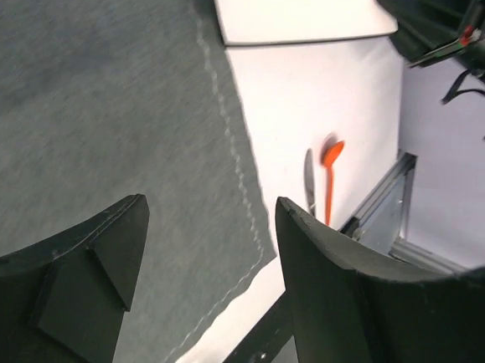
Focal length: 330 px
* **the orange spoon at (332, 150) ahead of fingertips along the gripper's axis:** 8 inches.
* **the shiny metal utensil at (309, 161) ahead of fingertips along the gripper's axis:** 8 inches.
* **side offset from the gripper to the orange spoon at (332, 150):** 6 inches to the right.
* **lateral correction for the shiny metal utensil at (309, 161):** Right.
